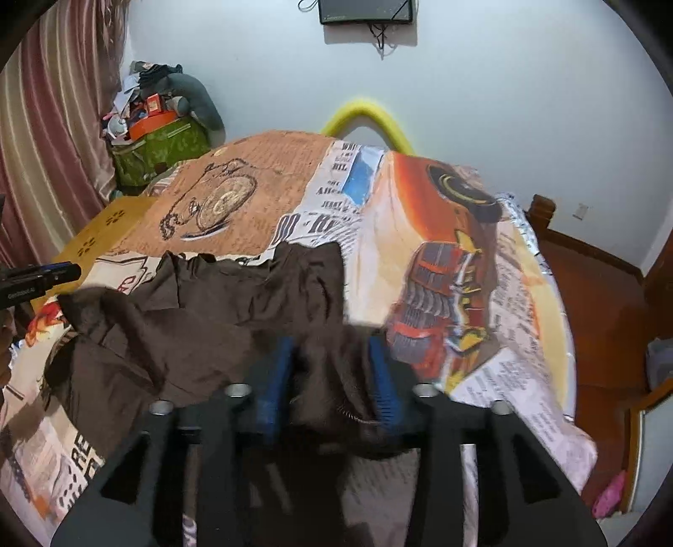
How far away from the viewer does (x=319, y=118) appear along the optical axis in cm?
112.8

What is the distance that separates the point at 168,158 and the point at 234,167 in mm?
1033

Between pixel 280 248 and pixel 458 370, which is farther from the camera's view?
pixel 280 248

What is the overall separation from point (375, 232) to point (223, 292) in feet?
0.670

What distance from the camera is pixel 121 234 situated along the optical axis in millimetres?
516

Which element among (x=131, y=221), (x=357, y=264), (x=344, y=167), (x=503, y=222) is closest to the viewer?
(x=357, y=264)

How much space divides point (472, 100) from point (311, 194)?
99.3 cm

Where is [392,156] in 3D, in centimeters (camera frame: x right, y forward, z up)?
(12.4, 45.6, 23.8)

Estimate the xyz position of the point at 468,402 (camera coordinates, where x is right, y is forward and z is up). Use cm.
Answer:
(9.4, 14.2, -8.3)

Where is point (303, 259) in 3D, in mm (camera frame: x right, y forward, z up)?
(-22, 225, 17)

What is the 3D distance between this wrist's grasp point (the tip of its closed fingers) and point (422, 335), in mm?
84

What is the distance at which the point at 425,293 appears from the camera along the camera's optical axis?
0.761ft

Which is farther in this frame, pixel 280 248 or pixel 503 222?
pixel 503 222

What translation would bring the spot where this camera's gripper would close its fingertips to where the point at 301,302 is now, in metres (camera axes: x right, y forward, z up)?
(-0.022, 0.071, 0.018)

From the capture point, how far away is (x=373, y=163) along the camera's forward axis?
0.457 m

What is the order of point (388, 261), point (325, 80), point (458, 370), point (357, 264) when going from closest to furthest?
1. point (458, 370)
2. point (357, 264)
3. point (388, 261)
4. point (325, 80)

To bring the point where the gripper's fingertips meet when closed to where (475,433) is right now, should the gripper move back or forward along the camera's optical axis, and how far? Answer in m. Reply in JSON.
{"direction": "back", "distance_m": 0.073}

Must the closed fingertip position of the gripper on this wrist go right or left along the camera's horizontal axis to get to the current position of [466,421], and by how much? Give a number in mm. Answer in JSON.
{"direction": "right", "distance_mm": 38}

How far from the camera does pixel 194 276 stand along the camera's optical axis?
10.47 inches

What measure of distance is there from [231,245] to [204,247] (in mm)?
62

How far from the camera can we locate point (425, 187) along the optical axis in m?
0.402

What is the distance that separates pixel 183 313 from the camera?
18.4 cm

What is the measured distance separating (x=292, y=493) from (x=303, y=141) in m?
0.622

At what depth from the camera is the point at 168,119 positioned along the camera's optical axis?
1.040 meters

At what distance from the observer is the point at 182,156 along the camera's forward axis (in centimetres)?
121.4

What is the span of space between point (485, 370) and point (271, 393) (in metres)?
0.159

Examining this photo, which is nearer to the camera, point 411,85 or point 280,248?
point 280,248
